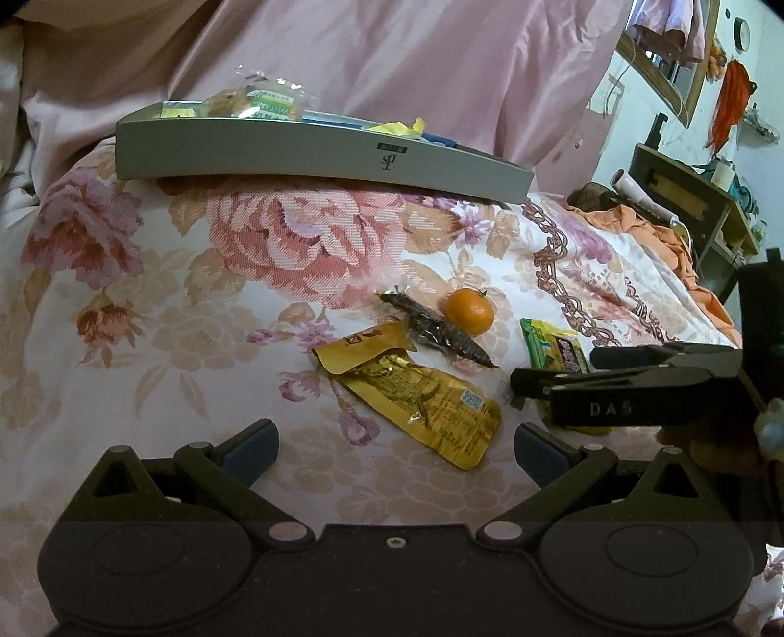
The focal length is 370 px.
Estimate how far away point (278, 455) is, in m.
0.138
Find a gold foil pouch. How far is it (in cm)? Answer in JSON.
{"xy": [417, 392], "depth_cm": 19.8}
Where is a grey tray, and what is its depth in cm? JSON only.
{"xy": [313, 152], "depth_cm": 20.8}
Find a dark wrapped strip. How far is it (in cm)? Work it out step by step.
Location: (437, 328)
Edges: (380, 298), (495, 367)
Apparent span = √((495 - 380)² + (367 - 298)²) = 134 px
Real span ≈ 9.1 cm
Depth = focal length × real span / apparent span = 370 × 9.1 / 134 = 25.1 cm
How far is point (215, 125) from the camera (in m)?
0.165
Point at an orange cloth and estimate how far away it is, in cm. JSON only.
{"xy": [636, 226], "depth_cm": 68.7}
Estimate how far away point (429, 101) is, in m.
0.519
